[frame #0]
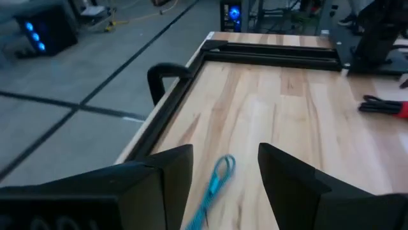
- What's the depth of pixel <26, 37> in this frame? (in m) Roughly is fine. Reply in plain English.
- About 2.6 m.
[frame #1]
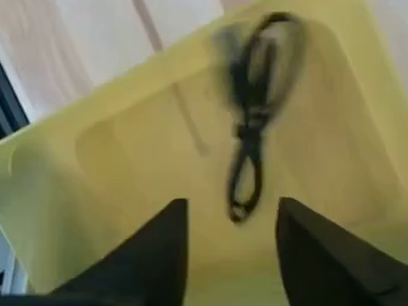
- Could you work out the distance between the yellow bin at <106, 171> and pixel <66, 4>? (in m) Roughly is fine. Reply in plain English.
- That's roughly 0.1 m.
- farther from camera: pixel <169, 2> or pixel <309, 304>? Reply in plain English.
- Pixel <169, 2> is further.
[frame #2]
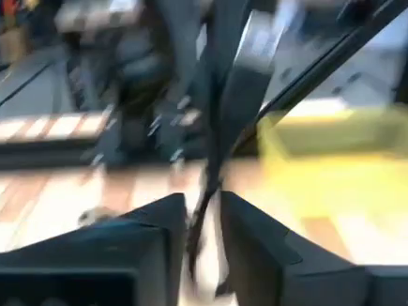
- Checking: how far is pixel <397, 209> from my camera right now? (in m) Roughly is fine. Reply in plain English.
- Looks like 0.3 m.
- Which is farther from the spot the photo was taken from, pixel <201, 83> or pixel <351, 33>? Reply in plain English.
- It would be pixel <351, 33>.
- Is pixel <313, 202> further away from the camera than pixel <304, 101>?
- No
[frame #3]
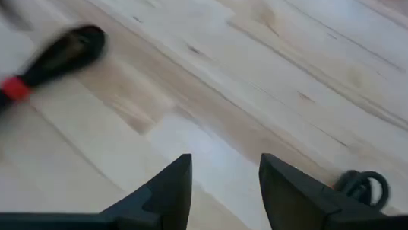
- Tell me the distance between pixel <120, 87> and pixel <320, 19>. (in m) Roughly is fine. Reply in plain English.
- They're about 0.2 m apart.
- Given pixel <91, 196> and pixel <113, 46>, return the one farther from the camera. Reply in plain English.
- Probably pixel <113, 46>.
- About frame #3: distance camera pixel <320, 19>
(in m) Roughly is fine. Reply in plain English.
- The camera is 0.3 m from pixel <320, 19>.
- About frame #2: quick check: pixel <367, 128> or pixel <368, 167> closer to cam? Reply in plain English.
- It looks like pixel <368, 167> is nearer.
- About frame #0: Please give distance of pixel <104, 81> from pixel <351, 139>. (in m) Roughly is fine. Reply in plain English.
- Just about 2.1 m.
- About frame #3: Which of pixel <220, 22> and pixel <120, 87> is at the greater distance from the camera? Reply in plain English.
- Pixel <220, 22> is more distant.
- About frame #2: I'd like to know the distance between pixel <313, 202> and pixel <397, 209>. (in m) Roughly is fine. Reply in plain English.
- It's about 0.1 m.
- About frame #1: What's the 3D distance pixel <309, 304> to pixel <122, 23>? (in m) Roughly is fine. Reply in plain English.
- About 0.2 m, straight-line.
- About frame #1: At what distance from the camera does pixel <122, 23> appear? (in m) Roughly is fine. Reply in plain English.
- That's 0.2 m.
